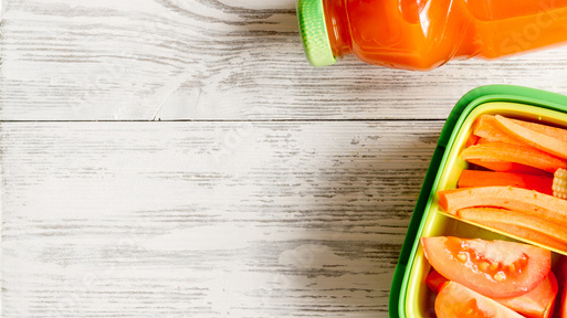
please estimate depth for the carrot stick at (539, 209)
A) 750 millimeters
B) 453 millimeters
B
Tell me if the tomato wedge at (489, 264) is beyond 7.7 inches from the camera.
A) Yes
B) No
A
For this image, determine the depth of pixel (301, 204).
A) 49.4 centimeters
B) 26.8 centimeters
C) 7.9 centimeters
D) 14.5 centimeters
A
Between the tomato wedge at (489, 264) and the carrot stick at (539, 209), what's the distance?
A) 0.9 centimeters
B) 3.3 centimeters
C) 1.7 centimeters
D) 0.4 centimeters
B
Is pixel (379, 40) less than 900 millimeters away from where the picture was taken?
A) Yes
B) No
A
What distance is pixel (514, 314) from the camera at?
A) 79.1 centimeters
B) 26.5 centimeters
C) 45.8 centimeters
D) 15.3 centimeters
C
